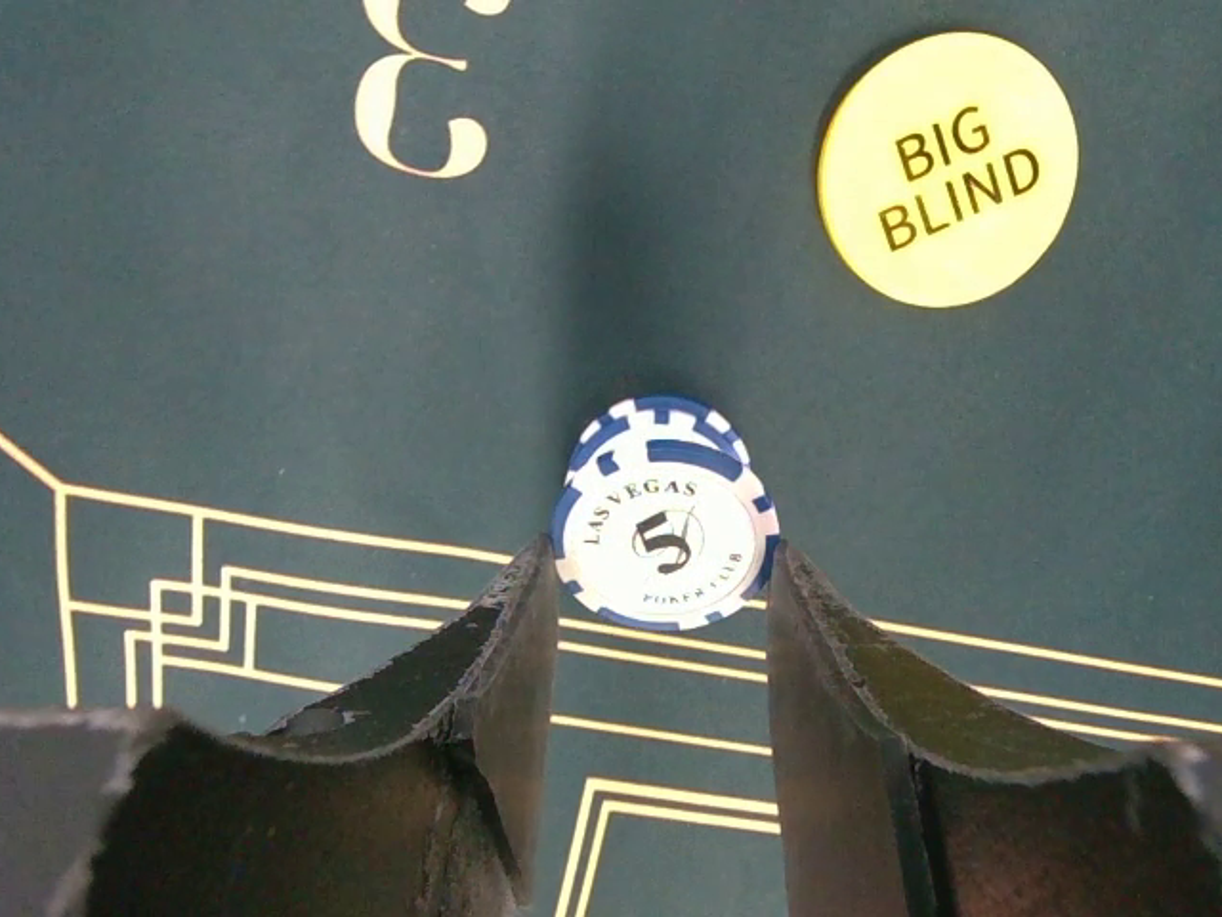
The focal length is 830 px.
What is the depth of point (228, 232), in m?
0.16
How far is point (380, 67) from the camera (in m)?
0.15
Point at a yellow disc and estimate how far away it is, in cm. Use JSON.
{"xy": [948, 163], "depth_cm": 15.7}
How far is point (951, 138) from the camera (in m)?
0.16
